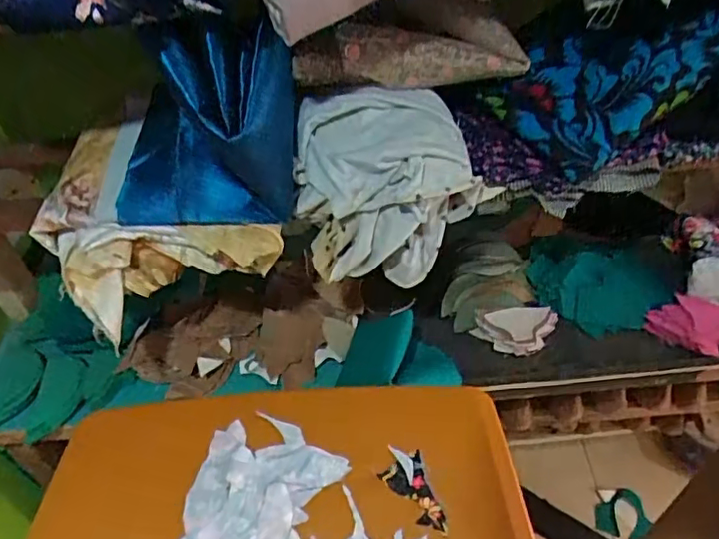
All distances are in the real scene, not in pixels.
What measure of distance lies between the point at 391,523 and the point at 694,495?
30.1 cm

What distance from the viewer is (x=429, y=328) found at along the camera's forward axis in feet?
2.663

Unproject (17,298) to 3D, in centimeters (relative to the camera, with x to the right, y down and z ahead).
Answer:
(-51.2, 4.4, 86.9)

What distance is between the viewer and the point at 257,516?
0.557 metres

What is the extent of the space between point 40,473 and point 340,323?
521mm

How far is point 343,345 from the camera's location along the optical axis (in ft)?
2.670

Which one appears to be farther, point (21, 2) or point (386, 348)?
point (386, 348)

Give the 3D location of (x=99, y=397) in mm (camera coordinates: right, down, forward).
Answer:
(-340, 168, 760)

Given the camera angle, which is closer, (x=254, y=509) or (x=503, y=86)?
(x=254, y=509)

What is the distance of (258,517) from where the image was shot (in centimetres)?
55.6

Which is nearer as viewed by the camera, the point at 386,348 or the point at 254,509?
the point at 254,509

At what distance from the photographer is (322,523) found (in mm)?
548

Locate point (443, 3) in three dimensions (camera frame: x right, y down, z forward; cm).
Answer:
(8.5, -26.9, 58.7)

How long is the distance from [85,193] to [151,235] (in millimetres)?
82

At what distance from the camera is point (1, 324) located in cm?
91.9

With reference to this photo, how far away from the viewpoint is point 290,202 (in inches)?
23.49

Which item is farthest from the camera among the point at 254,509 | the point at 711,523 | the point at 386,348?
the point at 386,348

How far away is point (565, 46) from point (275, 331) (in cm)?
52.0

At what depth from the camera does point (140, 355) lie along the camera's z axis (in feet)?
2.577

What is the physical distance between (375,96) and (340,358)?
356 mm

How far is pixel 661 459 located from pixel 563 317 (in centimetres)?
59.7

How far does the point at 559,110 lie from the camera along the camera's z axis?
59.4cm

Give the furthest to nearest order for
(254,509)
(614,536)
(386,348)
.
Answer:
(614,536) → (386,348) → (254,509)
